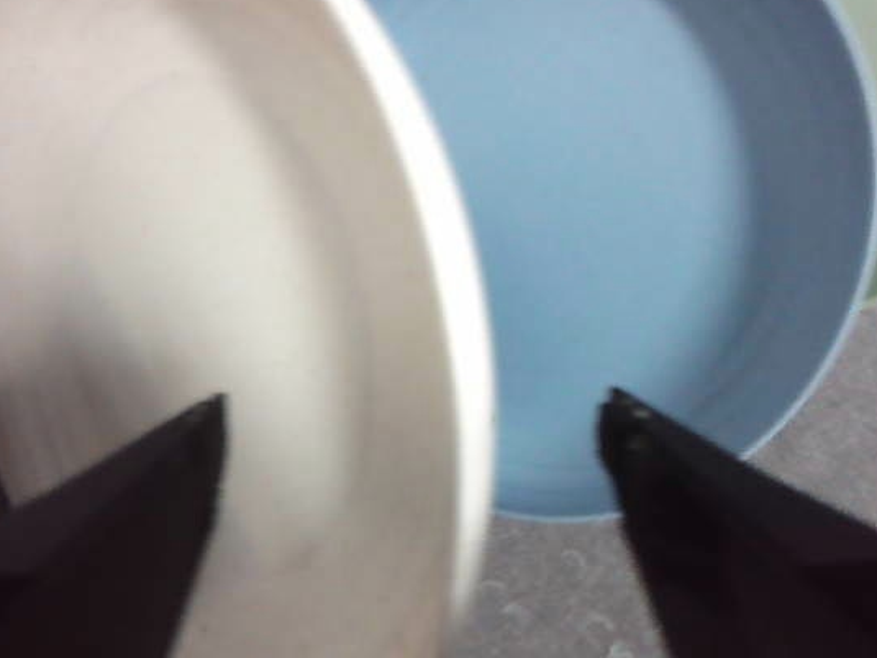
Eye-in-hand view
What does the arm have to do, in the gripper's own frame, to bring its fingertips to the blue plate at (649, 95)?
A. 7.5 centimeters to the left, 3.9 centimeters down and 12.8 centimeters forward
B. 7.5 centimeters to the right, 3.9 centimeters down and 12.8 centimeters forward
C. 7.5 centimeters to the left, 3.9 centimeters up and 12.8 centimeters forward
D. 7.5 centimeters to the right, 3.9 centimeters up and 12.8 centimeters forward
D.

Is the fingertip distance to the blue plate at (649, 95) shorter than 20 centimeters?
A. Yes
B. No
A.

